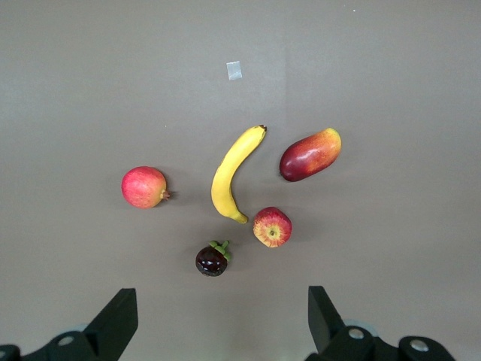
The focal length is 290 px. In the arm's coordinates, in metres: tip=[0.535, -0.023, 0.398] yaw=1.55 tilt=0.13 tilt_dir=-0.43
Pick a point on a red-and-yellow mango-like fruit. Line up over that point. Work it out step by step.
Red-and-yellow mango-like fruit: at (311, 154)
Going straight down, the gripper lands at: (248, 172)
Offset right in the image ≈ 0.108 m
Offset up in the image ≈ 0.038 m
Image right, in the arm's axes = (cos(yaw), sin(yaw)) = (cos(1.55), sin(1.55)) = (0.021, 1.000)
Image up, in the arm's axes = (-sin(yaw), cos(yaw)) = (-1.000, 0.021)
Move = offset right × image right + offset up × image up = 0.108 × (0.021, 1.000) + 0.038 × (-1.000, 0.021) = (-0.036, 0.109) m
Goal = tip + move = (0.535, -0.023) + (-0.036, 0.109) = (0.499, 0.086) m
Distance to move = √((-0.036)² + 0.109²) = 0.115 m
Lined up already (within 0.02 m)? 0.115 ≥ 0.02, so no
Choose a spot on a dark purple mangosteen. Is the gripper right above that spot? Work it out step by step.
Dark purple mangosteen: at (212, 259)
Going straight down, the gripper lands at: (248, 172)
Offset right in the image ≈ -0.069 m
Offset up in the image ≈ -0.158 m
Image right, in the arm's axes = (cos(yaw), sin(yaw)) = (cos(1.55), sin(1.55)) = (0.021, 1.000)
Image up, in the arm's axes = (-sin(yaw), cos(yaw)) = (-1.000, 0.021)
Move = offset right × image right + offset up × image up = -0.069 × (0.021, 1.000) + (-0.158) × (-1.000, 0.021) = (0.157, -0.072) m
Goal = tip + move = (0.535, -0.023) + (0.157, -0.072) = (0.692, -0.095) m
Distance to move = √(0.157² + (-0.072)²) = 0.173 m
Lined up (within 0.02 m)? 0.173 ≥ 0.02, so no
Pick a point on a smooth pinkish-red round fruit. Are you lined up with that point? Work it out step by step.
Smooth pinkish-red round fruit: at (145, 186)
Going straight down, the gripper lands at: (248, 172)
Offset right in the image ≈ -0.177 m
Offset up in the image ≈ -0.013 m
Image right, in the arm's axes = (cos(yaw), sin(yaw)) = (cos(1.55), sin(1.55)) = (0.021, 1.000)
Image up, in the arm's axes = (-sin(yaw), cos(yaw)) = (-1.000, 0.021)
Move = offset right × image right + offset up × image up = -0.177 × (0.021, 1.000) + (-0.013) × (-1.000, 0.021) = (0.009, -0.177) m
Goal = tip + move = (0.535, -0.023) + (0.009, -0.177) = (0.544, -0.200) m
Distance to move = √(0.009² + (-0.177)²) = 0.177 m
Lined up (within 0.02 m)? 0.177 ≥ 0.02, so no
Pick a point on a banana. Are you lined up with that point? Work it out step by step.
Banana: at (228, 177)
Going straight down, the gripper lands at: (248, 172)
Offset right in the image ≈ -0.035 m
Offset up in the image ≈ -0.003 m
Image right, in the arm's axes = (cos(yaw), sin(yaw)) = (cos(1.55), sin(1.55)) = (0.021, 1.000)
Image up, in the arm's axes = (-sin(yaw), cos(yaw)) = (-1.000, 0.021)
Move = offset right × image right + offset up × image up = -0.035 × (0.021, 1.000) + (-0.003) × (-1.000, 0.021) = (0.002, -0.035) m
Goal = tip + move = (0.535, -0.023) + (0.002, -0.035) = (0.537, -0.058) m
Distance to move = √(0.002² + (-0.035)²) = 0.035 m
Lined up (within 0.02 m)? 0.035 ≥ 0.02, so no
